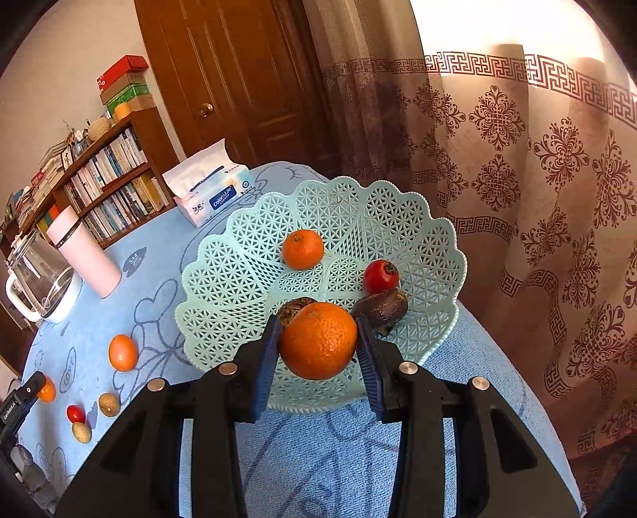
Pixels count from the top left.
What depth would a depth sensor at the camera report for pixel 434,137? 663 mm
In this picture, how far from the camera is pixel 152,312? 243 mm
How far back from the lens is pixel 452,325? 106 mm
how far between pixel 452,325 and pixel 434,137 778 mm
From this vantage point, how far off is pixel 299,284? 223 mm
